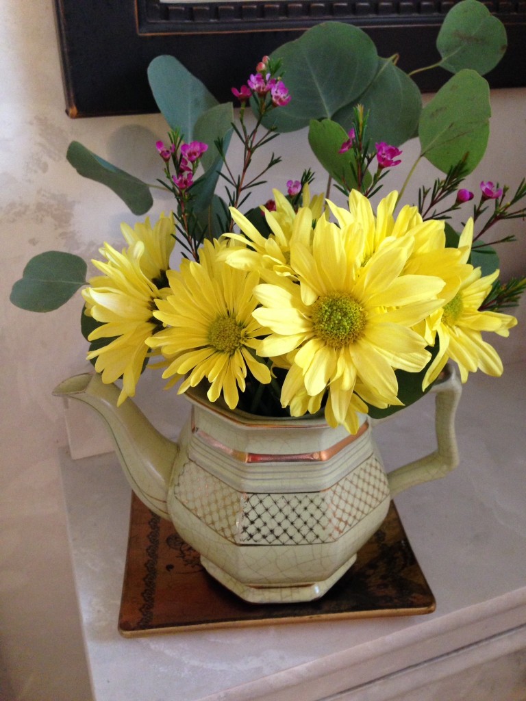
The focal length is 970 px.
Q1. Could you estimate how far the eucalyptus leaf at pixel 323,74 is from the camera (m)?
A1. about 0.594 metres

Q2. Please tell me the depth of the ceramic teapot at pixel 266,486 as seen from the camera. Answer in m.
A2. about 0.549 metres

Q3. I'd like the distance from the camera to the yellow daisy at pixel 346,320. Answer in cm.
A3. about 46.2 centimetres

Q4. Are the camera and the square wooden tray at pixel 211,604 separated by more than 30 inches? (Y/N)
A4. N

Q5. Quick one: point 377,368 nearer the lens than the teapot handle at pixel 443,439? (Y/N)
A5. Y

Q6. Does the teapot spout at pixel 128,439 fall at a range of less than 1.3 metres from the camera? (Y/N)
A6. Y

